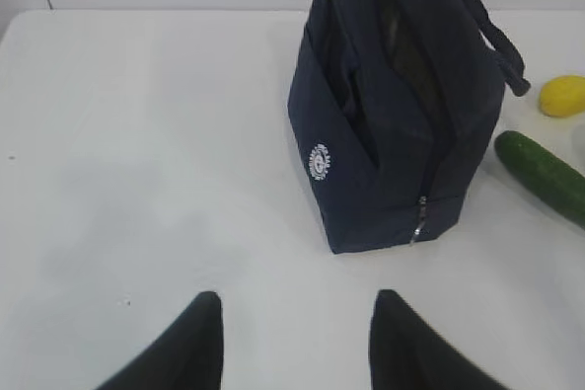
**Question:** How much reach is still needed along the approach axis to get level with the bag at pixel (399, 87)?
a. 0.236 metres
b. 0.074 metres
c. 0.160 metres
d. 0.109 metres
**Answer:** a.

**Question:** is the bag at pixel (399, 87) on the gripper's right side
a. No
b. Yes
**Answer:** b.

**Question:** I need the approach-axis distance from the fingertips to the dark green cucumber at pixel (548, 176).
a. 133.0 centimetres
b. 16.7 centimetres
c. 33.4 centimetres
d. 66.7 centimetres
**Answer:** c.

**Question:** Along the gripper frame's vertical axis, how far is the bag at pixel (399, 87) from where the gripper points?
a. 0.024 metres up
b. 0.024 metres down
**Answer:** a.

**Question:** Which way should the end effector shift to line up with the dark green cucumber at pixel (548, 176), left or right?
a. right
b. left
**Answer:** a.

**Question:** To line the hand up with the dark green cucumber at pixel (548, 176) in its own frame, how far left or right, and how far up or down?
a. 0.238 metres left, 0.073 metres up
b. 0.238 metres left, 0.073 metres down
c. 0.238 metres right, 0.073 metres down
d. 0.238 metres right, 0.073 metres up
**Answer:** c.

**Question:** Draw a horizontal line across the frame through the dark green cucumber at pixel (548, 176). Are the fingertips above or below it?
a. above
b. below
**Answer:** b.

